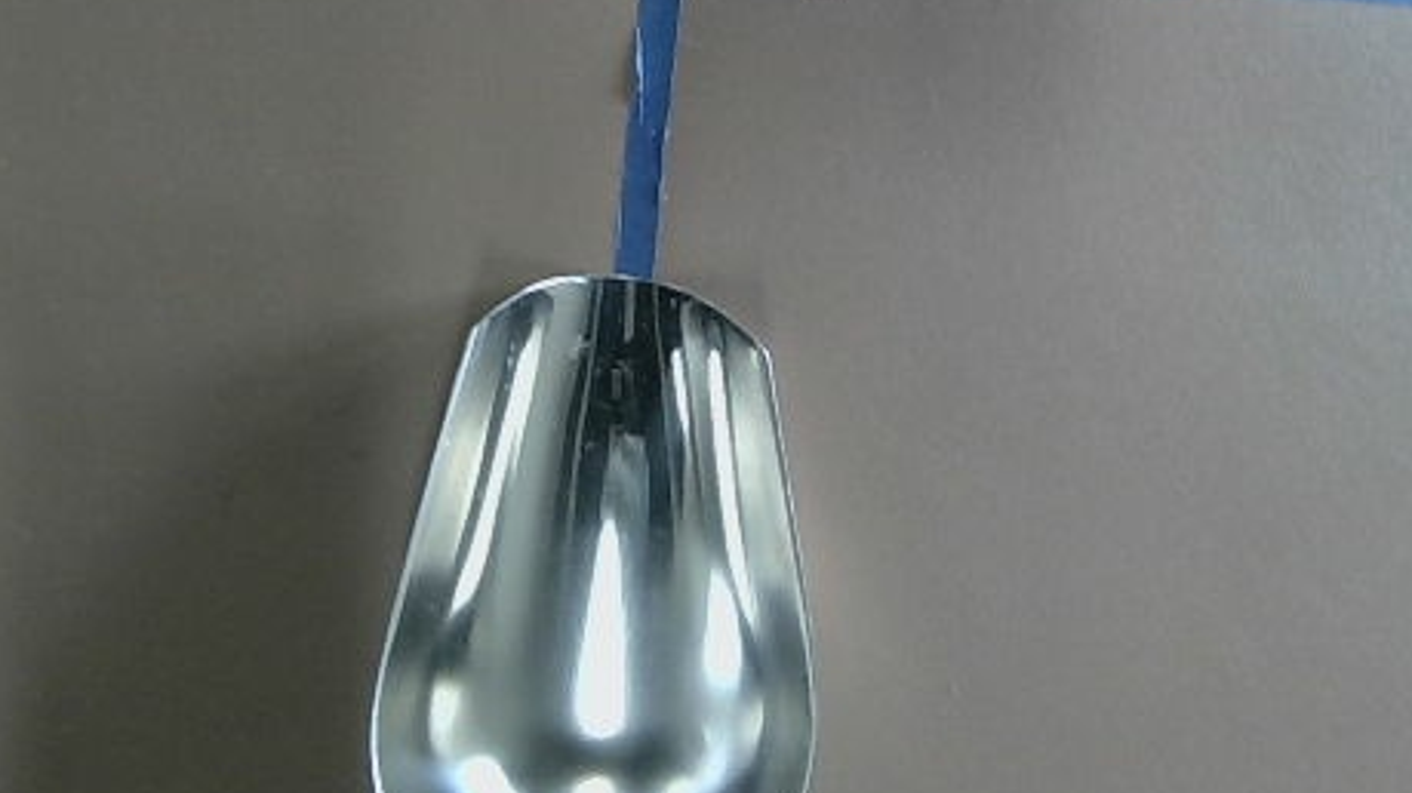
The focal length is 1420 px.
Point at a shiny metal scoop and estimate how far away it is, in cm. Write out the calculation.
Position in the image: (595, 714)
Edge pixels: (392, 617), (804, 617)
Span in the image = 804 - 392 = 412 px
True span ~ 9.4 cm
Depth = focal length * true span / span in the image = 1420 * 9.4 / 412 = 32.4 cm
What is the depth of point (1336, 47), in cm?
35.0
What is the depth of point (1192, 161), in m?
0.35
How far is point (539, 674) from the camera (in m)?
0.32
